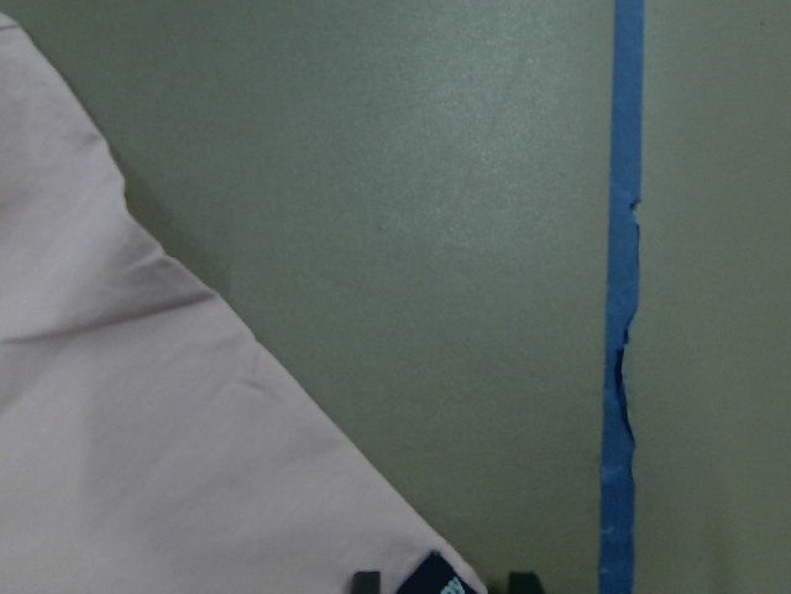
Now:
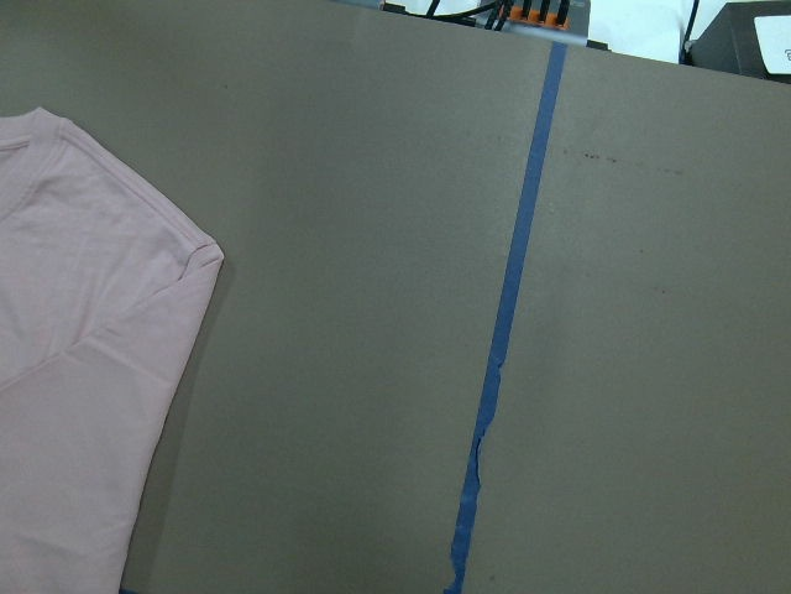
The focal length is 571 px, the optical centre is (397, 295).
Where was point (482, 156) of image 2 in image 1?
out of view
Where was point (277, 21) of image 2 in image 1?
out of view
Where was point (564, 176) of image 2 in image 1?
out of view
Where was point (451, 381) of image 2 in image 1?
[546, 248]
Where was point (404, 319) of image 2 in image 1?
[435, 140]
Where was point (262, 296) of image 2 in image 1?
[134, 126]
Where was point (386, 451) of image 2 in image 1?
[438, 402]
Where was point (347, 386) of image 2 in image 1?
[340, 285]
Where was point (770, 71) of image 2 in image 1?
out of view
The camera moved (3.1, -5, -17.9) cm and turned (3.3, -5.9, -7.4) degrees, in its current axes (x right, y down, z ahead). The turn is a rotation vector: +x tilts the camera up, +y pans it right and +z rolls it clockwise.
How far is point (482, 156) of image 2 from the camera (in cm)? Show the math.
Match in image 1: out of view, so can't triangulate
Depth ~ 37.7 cm
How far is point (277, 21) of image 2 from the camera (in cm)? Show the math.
Match in image 1: out of view, so can't triangulate
Depth ~ 40.0 cm
